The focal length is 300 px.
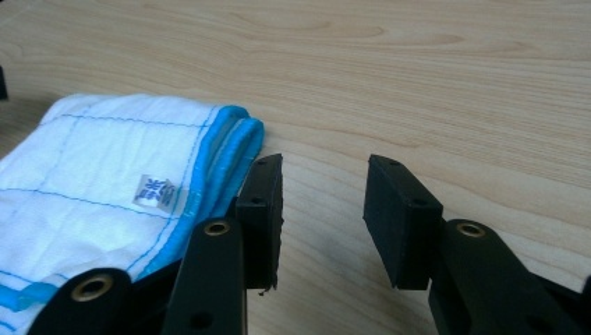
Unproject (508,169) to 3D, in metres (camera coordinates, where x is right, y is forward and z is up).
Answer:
(0.096, 0.136, -0.001)

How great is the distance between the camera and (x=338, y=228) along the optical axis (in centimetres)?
13.5

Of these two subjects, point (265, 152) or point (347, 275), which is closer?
point (347, 275)

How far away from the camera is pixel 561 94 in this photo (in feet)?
0.51

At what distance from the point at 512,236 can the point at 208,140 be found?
13.4 cm

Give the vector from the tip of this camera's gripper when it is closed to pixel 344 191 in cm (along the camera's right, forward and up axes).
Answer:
(1.5, 3.2, -0.5)

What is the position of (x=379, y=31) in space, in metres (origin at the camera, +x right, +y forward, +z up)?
(0.060, 0.214, 0.096)

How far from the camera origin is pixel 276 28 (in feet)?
0.79

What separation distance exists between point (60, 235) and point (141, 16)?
256mm

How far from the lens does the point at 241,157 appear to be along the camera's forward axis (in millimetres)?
154

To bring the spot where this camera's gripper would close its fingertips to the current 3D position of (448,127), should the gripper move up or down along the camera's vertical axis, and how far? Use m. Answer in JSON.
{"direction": "up", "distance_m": 0.027}

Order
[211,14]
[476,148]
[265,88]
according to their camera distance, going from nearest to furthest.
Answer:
1. [476,148]
2. [265,88]
3. [211,14]

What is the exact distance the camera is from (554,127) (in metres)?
0.14

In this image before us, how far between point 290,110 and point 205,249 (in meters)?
0.13

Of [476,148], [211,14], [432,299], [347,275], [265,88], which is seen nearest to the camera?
[432,299]

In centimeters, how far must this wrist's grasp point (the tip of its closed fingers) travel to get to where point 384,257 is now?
3.7

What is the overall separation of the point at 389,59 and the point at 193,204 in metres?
0.15

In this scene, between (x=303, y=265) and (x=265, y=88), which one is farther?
(x=265, y=88)

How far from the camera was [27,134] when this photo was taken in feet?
0.72

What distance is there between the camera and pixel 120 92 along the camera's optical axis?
0.23 meters

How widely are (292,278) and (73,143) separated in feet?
0.45

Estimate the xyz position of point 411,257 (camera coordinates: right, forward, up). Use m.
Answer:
(0.029, 0.074, -0.022)

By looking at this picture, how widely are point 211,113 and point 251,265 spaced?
3.92 inches

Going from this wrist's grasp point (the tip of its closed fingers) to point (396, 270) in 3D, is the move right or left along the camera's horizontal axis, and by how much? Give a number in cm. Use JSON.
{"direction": "right", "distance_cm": 1.7}

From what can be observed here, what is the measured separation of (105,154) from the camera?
15.4 cm

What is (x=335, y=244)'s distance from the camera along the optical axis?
131 millimetres

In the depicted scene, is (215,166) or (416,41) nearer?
(215,166)
